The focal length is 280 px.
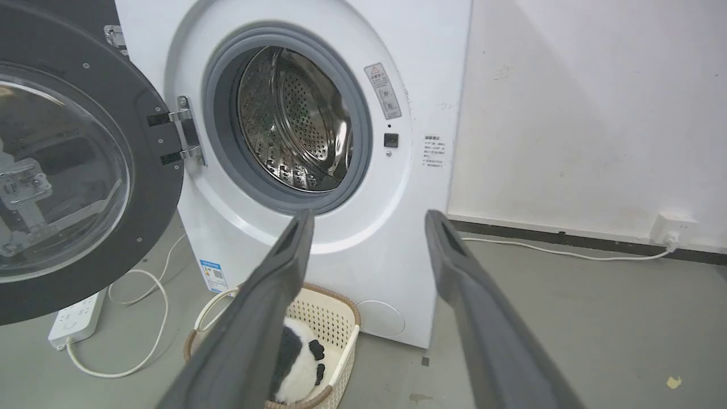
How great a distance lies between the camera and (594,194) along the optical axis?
2.801 ft

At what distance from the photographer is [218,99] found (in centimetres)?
52.9

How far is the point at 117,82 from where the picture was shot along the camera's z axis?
1.426 ft

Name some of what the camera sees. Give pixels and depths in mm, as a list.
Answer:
- wall [568,113]: 779 mm
- power strip [73,318]: 704 mm

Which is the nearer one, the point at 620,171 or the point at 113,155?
the point at 113,155

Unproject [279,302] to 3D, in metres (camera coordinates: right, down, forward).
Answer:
(-0.024, 0.029, 0.079)

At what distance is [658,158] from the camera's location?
0.758m

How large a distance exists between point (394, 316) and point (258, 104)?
1.846 ft

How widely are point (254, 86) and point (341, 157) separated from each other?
0.350 m

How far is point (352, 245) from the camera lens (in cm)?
53.4

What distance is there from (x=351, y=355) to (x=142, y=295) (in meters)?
0.711

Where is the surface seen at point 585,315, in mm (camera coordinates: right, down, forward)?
(574, 295, 698)

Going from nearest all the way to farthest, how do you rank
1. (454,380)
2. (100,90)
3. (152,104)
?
(100,90) → (152,104) → (454,380)

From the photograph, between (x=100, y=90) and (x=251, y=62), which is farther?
(x=251, y=62)

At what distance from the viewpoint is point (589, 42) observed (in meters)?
0.693

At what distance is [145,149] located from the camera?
49.1 cm

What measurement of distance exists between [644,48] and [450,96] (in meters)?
0.708

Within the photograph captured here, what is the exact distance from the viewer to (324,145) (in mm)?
885
